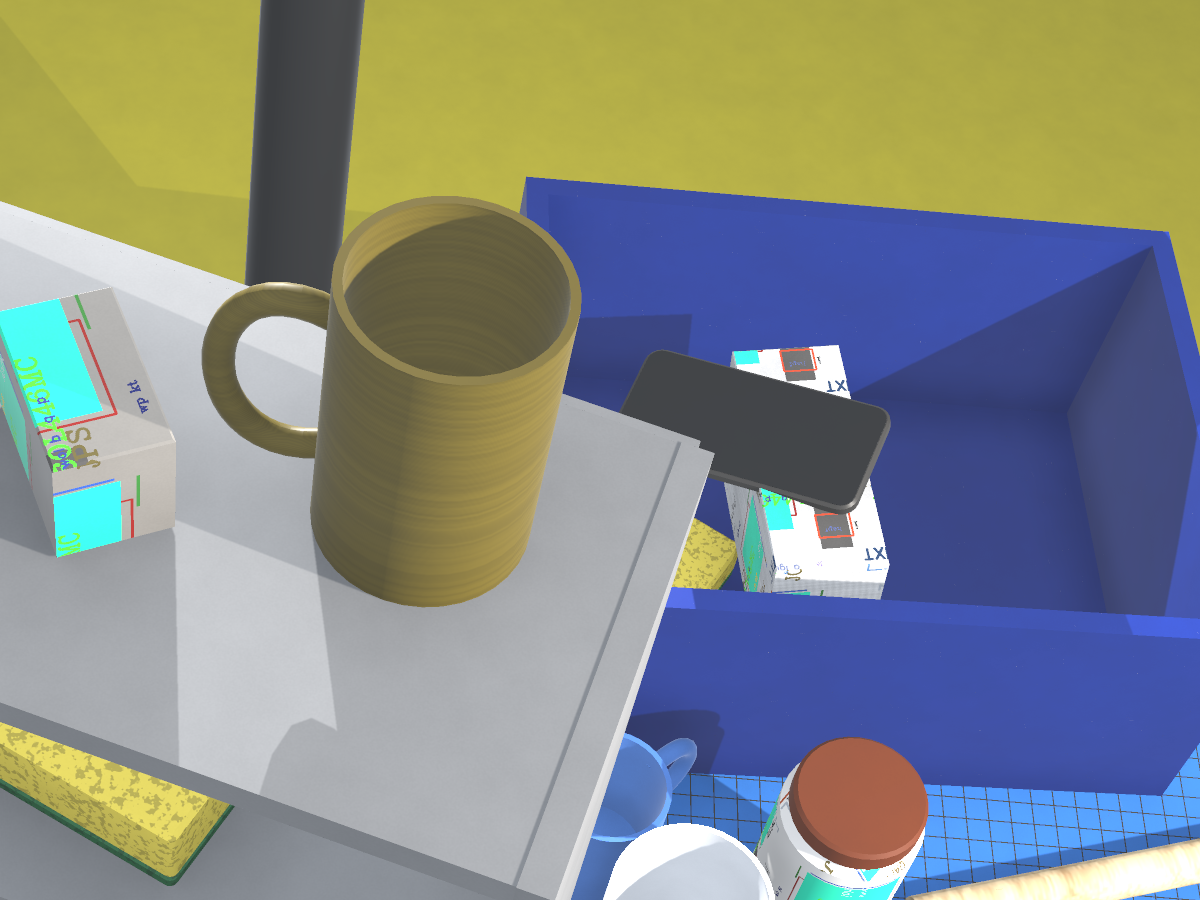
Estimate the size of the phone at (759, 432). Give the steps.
Physical size ~ 15.2 cm
Endpoints: (627, 395), (874, 465)
Size in the image = sqrt((874 - 627)**2 + (465 - 395)**2) = 257 px
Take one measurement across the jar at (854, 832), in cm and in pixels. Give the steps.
Physical size ~ 7.6 cm
Endpoints: (777, 798), (913, 859)
Size in the image = sqrt((913 - 777)**2 + (859 - 798)**2) = 149 px
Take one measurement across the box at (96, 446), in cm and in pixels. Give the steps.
Physical size ~ 7.7 cm
Endpoints: (44, 302), (130, 537)
Size in the image = sqrt((130 - 44)**2 + (537 - 302)**2) = 250 px
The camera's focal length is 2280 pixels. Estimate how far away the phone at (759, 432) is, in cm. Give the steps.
Distance from the camera = focal length * physical size / size in the image = 2280 * 15.2 / 257 = 134.8 cm
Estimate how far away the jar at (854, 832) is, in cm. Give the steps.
Distance from the camera = focal length * physical size / size in the image = 2280 * 7.6 / 149 = 116.3 cm
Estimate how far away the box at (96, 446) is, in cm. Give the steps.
Distance from the camera = focal length * physical size / size in the image = 2280 * 7.7 / 250 = 70.2 cm
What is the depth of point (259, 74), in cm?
111.1
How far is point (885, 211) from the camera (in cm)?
137.7
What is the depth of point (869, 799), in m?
1.169
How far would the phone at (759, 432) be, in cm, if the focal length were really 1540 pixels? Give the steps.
Distance from the camera = focal length * physical size / size in the image = 1540 * 15.2 / 257 = 91.1 cm
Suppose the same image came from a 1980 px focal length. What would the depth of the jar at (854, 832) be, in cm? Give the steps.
Distance from the camera = focal length * physical size / size in the image = 1980 * 7.6 / 149 = 101.0 cm
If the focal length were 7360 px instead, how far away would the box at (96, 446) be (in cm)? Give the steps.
Distance from the camera = focal length * physical size / size in the image = 7360 * 7.7 / 250 = 226.7 cm
